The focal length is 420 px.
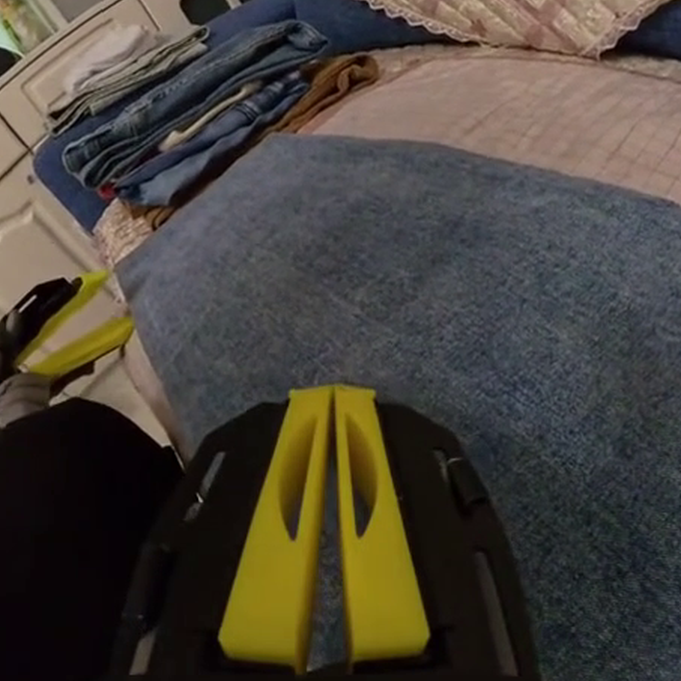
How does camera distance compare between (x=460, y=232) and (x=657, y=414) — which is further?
(x=460, y=232)

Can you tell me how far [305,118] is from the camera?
808 millimetres

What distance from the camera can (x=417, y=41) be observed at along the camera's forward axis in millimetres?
913

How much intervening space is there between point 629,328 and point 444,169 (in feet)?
0.977

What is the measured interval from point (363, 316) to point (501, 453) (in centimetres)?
17.5

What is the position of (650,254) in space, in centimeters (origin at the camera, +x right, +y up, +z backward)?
(24.8, 7.6, -28.8)

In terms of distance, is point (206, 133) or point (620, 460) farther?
point (206, 133)

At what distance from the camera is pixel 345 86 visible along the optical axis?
2.669 ft

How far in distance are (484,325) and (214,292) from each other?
0.332 meters

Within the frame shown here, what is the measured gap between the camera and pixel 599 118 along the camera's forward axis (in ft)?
1.461

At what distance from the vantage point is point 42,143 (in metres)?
1.054

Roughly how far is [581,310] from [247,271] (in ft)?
1.200

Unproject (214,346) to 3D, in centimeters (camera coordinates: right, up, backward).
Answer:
(-13.3, -0.5, -43.7)

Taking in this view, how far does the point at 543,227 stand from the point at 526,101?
31.3 cm

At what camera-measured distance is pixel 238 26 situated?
113.1 centimetres

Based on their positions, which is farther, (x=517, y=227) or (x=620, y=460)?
(x=517, y=227)

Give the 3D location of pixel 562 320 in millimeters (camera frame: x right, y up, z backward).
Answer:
(162, 18, -287)

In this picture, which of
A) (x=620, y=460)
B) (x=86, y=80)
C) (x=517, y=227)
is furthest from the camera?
(x=86, y=80)

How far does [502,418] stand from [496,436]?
0.014 metres

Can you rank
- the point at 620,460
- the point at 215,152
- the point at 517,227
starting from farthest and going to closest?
the point at 215,152, the point at 517,227, the point at 620,460

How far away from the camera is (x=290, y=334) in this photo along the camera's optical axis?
0.396 meters

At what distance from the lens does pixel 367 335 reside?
1.167 feet

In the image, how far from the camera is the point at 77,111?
0.997 m
